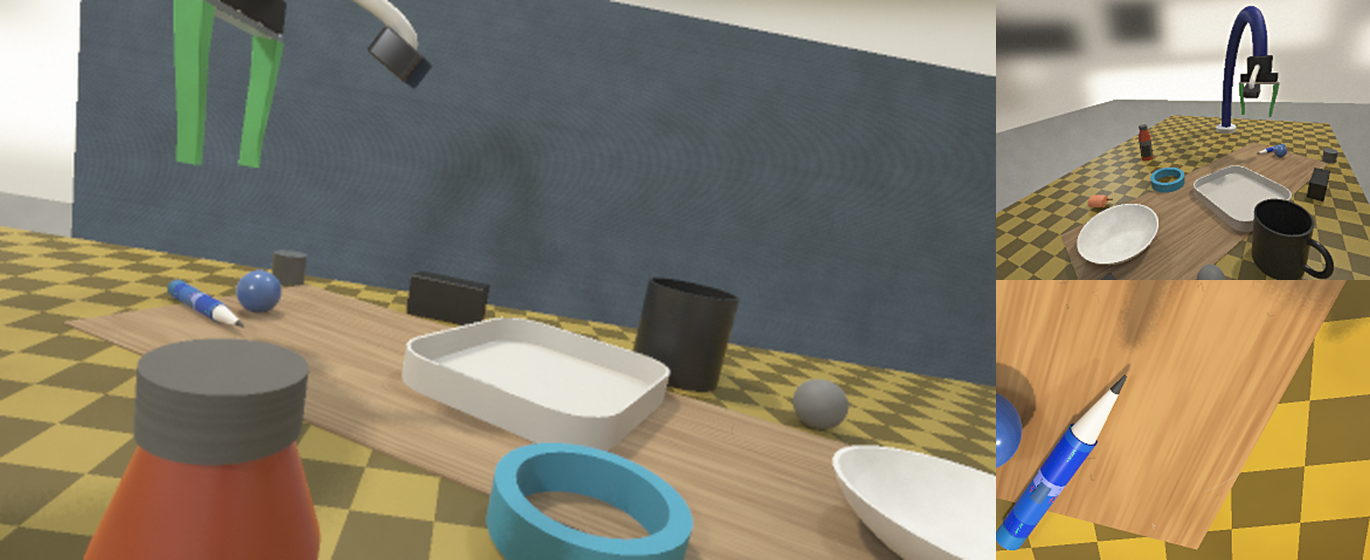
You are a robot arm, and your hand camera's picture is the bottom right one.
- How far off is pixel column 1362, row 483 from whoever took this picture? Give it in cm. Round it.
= 29
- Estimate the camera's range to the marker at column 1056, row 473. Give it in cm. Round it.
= 25
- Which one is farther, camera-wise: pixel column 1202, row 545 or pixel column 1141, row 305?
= pixel column 1202, row 545
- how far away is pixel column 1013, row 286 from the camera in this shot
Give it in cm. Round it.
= 22
